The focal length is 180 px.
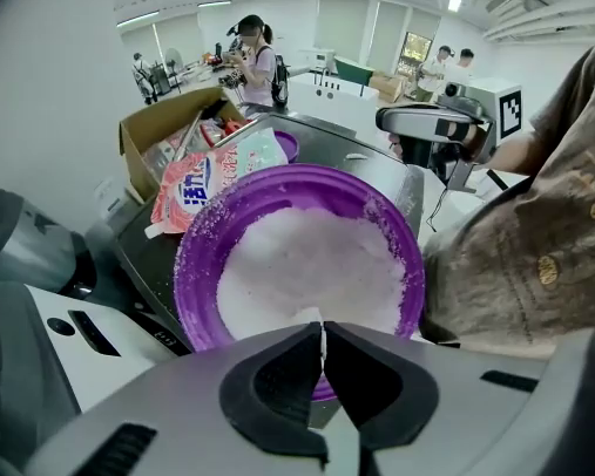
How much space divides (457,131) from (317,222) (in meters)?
0.180

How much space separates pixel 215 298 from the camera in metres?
0.140

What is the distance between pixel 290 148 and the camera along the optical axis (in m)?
0.414

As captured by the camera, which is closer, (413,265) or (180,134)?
(413,265)

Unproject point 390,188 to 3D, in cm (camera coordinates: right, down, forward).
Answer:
(20.4, -11.2, 35.1)

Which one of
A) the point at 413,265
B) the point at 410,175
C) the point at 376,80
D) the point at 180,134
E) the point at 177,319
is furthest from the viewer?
the point at 376,80

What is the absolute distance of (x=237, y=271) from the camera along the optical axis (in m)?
0.168

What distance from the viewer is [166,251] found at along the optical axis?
11.28 inches

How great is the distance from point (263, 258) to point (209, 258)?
54mm

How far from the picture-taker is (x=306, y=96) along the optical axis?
223.6 centimetres

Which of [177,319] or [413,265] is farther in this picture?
[177,319]

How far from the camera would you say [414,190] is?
347 mm

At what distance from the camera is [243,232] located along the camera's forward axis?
17.4cm

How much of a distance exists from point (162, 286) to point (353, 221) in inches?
12.20

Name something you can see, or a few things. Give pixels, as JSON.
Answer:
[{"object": "detergent powder", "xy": [313, 266]}, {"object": "thin white strip", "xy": [323, 342]}]

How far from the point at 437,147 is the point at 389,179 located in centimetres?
20.7

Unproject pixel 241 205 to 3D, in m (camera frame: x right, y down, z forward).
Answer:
(-0.049, -0.028, 0.152)

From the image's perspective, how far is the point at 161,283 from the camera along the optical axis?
26.0cm
